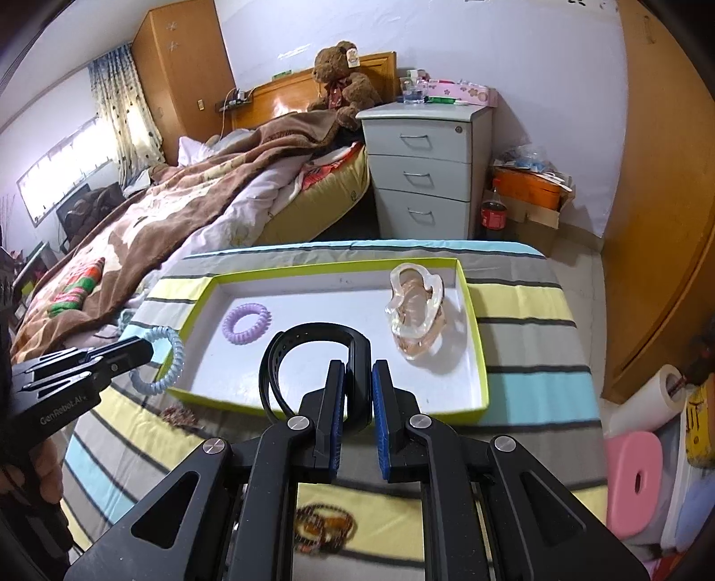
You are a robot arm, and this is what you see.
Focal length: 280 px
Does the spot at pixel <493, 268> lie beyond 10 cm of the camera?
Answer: yes
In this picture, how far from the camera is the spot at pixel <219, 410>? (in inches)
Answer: 8.4 in
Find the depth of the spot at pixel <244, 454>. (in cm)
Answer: 6.6 cm
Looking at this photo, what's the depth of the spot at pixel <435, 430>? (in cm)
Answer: 7.2 cm
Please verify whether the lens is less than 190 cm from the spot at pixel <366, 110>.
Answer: yes
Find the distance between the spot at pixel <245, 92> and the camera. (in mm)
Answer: 1460 mm
